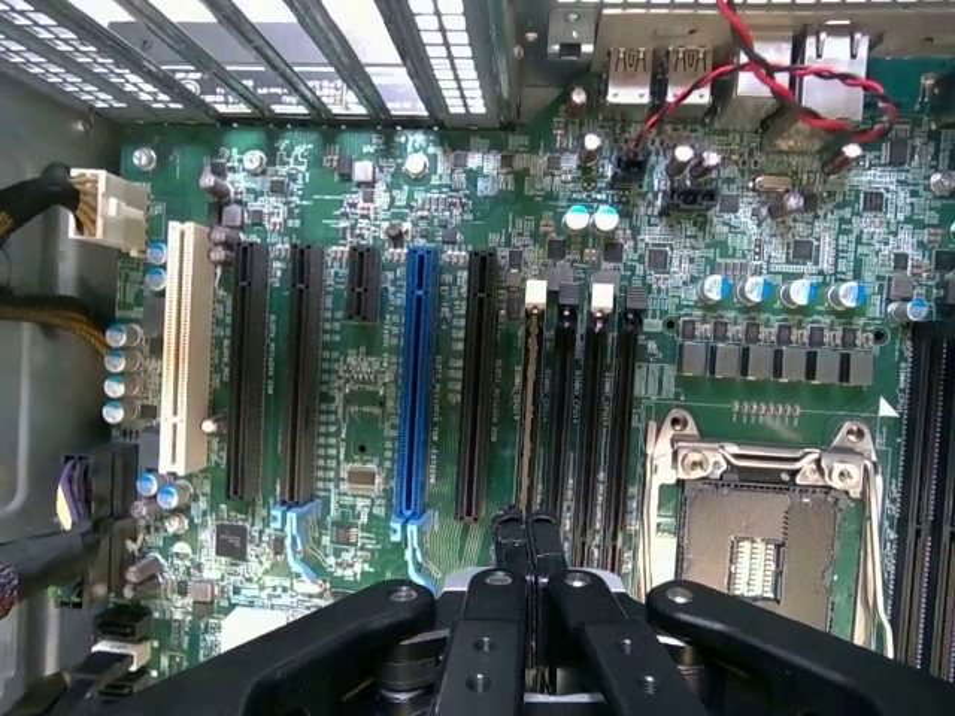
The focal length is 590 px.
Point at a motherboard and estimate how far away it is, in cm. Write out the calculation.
Location: (390, 336)
Endpoints: (108, 381), (912, 355)
Size in pixels = sqrt((912 - 108)^2 + (381 - 355)^2) = 804 px
Actual size ≈ 27.1 cm
Distance from the camera = focal length * actual size / size in pixels = 590 * 27.1 / 804 = 19.9 cm
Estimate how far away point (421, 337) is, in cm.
19.3
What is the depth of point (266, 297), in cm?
20.7
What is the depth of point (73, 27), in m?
0.15
